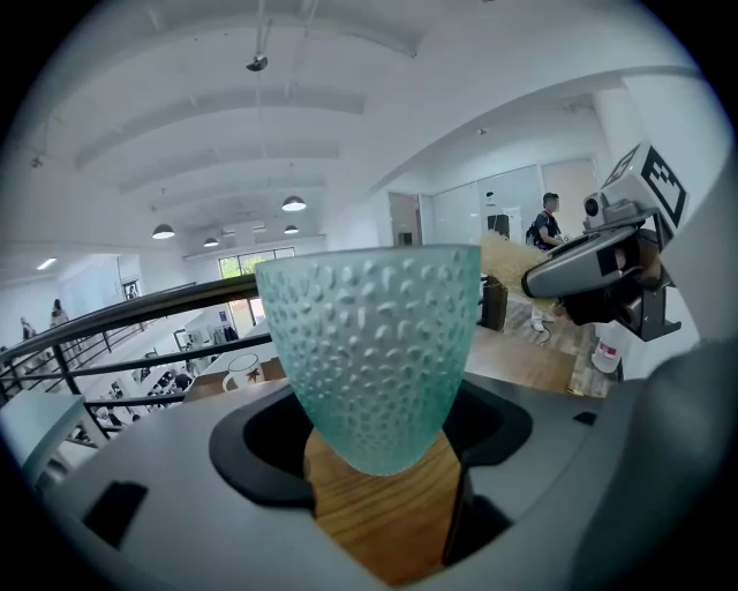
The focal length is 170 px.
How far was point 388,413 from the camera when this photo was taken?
0.207 feet

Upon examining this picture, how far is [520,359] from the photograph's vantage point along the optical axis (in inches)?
15.45

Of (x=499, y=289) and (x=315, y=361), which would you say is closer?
(x=315, y=361)

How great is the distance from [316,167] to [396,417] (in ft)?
16.302

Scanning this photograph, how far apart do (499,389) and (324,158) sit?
15.751 feet

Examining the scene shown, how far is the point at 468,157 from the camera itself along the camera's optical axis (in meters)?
2.914

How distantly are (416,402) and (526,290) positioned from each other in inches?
5.04

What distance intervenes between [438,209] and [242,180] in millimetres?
5010

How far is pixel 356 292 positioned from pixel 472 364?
51.1cm

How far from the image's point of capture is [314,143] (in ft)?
9.618

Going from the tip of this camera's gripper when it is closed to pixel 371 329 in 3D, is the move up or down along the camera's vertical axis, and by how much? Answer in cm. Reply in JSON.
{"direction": "up", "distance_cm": 4.2}

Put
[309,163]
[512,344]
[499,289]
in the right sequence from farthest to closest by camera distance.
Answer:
1. [309,163]
2. [499,289]
3. [512,344]

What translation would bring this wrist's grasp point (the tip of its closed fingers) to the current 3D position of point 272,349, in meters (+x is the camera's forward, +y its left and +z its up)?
(0.498, 0.389, -0.172)

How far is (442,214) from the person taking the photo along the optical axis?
421.4cm

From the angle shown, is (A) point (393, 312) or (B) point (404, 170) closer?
(A) point (393, 312)

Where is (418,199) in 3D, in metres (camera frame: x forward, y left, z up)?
(4.099, -1.208, 2.367)

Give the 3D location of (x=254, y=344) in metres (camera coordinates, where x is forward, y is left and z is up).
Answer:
(0.565, 0.434, -0.199)

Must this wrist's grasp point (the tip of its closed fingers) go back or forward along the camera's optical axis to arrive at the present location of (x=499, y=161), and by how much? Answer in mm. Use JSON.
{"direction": "forward", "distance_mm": 2401}

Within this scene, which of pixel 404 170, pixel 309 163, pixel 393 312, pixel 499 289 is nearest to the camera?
pixel 393 312

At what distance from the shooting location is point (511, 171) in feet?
8.169

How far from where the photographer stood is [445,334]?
5.8 cm

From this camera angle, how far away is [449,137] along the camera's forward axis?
1.452m

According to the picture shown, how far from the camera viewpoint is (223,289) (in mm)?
492

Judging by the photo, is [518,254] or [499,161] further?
[499,161]

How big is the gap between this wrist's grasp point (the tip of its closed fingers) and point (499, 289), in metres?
1.890

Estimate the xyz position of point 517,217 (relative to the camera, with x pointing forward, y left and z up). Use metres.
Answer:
(2.726, -2.917, 1.471)

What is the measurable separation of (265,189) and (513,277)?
17.864 feet
